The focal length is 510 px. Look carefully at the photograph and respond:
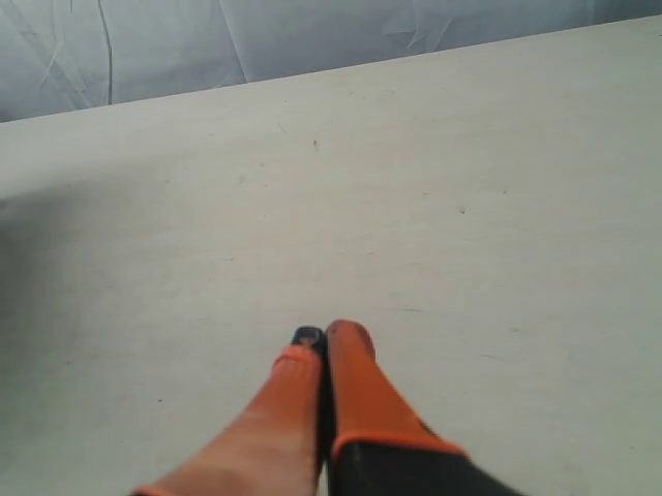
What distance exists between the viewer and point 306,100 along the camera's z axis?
585 millimetres

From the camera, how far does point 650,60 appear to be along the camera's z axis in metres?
0.51

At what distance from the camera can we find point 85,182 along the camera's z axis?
53.8 centimetres

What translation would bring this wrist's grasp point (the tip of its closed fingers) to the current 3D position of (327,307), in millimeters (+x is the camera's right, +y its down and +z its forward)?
(-1, 23, 222)

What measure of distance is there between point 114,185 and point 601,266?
1.454ft

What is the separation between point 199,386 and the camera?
1.030 feet

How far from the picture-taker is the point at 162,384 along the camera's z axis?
0.32m

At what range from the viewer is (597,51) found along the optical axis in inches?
21.26

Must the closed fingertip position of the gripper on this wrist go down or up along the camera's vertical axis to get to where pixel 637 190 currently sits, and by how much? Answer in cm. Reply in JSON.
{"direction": "up", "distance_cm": 5.7}

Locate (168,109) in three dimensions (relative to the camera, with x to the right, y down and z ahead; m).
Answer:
(-0.202, -0.147, 0.642)

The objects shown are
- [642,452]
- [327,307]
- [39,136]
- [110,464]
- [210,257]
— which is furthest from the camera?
[39,136]

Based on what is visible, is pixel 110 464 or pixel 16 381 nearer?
pixel 110 464

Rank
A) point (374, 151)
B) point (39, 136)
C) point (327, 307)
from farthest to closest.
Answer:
point (39, 136) → point (374, 151) → point (327, 307)

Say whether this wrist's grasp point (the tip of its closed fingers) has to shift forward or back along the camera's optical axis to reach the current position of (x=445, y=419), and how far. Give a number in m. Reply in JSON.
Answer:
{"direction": "forward", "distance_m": 0.148}

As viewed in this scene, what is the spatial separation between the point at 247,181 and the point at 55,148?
29.1cm

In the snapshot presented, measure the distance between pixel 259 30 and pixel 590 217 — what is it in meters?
0.50

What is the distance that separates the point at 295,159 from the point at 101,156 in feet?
0.78

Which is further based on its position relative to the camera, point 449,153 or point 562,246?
point 449,153

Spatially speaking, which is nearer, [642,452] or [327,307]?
[642,452]

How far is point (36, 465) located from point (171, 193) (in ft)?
0.85

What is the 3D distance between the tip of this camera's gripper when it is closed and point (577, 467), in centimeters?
18.4

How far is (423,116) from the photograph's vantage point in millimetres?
508

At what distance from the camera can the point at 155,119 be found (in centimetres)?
62.6

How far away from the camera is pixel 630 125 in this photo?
430mm

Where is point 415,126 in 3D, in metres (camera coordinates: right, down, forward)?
(0.083, -0.097, 0.496)

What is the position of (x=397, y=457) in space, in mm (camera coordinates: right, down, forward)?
(9, 30, 67)

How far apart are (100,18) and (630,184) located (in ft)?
2.15
